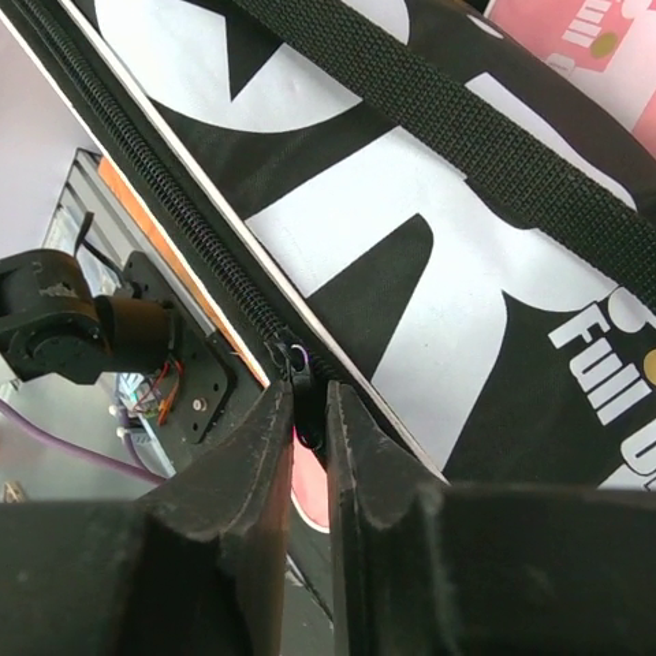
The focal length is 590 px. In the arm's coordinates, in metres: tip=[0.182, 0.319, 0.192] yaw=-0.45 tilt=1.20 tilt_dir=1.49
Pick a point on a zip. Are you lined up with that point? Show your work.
Zip: at (302, 368)
Going straight down, the gripper lands at: (294, 396)
Offset right in the picture ≈ 0.003 m
Offset up in the picture ≈ 0.007 m
Picture right, in the arm's axes = (cos(yaw), sin(yaw)) = (cos(-0.45), sin(-0.45)) = (0.900, -0.435)
Picture up, in the arm's axes = (-sin(yaw), cos(yaw)) = (0.435, 0.900)
Move = offset right · picture right + offset up · picture up = 0.003 · (0.900, -0.435) + 0.007 · (0.435, 0.900) = (0.006, 0.005) m
New position = tip + move = (0.182, 0.319) + (0.006, 0.005) = (0.188, 0.324) m
Distance to move = √(0.006² + 0.005²) = 0.008 m
Lined up (within 0.02 m)? 0.008 < 0.02, so yes
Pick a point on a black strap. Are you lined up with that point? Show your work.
Black strap: at (524, 176)
Going straight down, the gripper lands at: (294, 396)
Offset right in the picture ≈ 0.045 m
Offset up in the picture ≈ 0.062 m
Picture right, in the arm's axes = (cos(yaw), sin(yaw)) = (cos(-0.45), sin(-0.45)) = (0.900, -0.435)
Picture up, in the arm's axes = (-sin(yaw), cos(yaw)) = (0.435, 0.900)
Move = offset right · picture right + offset up · picture up = 0.045 · (0.900, -0.435) + 0.062 · (0.435, 0.900) = (0.067, 0.036) m
New position = tip + move = (0.182, 0.319) + (0.067, 0.036) = (0.249, 0.355) m
Distance to move = √(0.067² + 0.036²) = 0.076 m
Lined up (within 0.02 m)? 0.076 ≥ 0.02, so no
